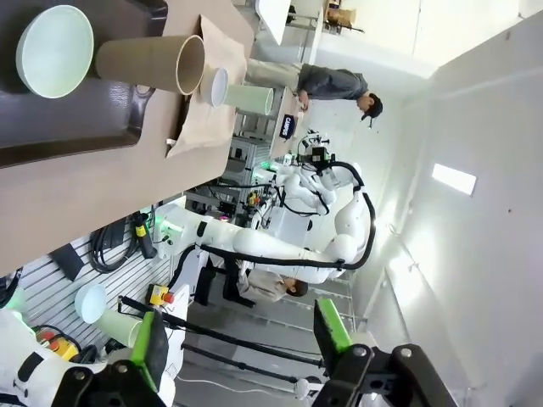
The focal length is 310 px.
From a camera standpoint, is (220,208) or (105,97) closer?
(105,97)

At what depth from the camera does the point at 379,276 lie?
13.686 ft

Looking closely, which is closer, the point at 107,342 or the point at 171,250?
the point at 107,342

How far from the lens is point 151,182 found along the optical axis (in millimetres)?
696

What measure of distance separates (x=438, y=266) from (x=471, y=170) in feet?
3.27

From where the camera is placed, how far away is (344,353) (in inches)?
3.82

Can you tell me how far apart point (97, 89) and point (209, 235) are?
720mm

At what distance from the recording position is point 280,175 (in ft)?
9.04

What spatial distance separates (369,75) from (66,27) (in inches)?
178.01

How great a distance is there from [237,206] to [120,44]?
7.295ft

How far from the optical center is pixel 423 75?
3517 millimetres

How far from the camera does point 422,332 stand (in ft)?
8.50

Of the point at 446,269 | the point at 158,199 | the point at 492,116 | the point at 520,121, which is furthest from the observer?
the point at 446,269

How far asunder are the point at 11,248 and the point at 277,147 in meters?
2.28

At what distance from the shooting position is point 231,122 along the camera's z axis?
1067 mm

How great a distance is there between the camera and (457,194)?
2652mm

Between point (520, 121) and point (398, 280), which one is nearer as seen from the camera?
point (520, 121)

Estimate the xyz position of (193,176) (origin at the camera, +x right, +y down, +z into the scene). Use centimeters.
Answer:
(-22.4, -10.2, 93.9)

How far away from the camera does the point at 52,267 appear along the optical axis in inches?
22.72

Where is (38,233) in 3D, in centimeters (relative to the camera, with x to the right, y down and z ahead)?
(-34.3, 3.7, 37.8)

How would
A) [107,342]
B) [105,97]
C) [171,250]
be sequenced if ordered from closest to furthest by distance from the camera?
[105,97]
[107,342]
[171,250]

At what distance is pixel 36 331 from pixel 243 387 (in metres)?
2.83

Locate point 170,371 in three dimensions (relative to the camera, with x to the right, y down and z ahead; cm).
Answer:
(-47.3, 81.2, 134.4)
